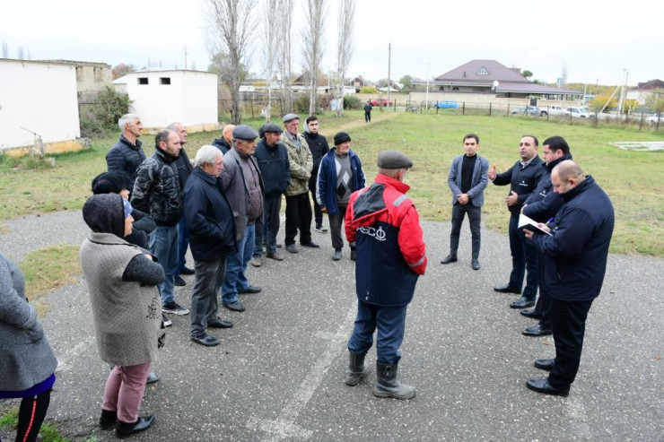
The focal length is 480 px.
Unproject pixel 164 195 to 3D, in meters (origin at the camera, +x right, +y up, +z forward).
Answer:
(-1.67, 0.25, 4.82)

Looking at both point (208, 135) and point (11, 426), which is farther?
point (208, 135)

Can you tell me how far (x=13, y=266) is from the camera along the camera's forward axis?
8.91 feet

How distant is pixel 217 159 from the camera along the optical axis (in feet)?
14.0

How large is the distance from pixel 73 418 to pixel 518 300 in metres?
4.55

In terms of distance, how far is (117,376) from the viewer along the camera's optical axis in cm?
328

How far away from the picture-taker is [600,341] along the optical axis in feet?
15.6

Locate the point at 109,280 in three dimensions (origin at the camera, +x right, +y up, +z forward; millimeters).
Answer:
(-1313, -350, 2850)

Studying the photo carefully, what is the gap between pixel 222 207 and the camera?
14.3 feet

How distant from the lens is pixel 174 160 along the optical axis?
16.2 feet

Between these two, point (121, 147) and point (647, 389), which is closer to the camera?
point (647, 389)

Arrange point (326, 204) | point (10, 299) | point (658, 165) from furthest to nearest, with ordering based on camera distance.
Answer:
point (658, 165) > point (326, 204) > point (10, 299)

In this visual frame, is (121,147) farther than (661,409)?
Yes

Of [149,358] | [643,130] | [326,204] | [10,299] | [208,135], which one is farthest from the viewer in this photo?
[643,130]

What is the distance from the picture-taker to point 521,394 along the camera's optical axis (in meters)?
3.87

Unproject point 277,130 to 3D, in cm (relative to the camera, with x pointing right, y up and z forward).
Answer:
(-71, 119, 633)

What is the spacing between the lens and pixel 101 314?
2980 mm

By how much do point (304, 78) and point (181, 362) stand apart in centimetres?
4682

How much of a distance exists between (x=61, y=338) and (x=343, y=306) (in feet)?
9.38

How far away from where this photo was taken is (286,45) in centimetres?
3988

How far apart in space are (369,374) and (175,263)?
8.21ft

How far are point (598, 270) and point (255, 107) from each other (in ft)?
115

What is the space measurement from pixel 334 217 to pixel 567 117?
38.9m
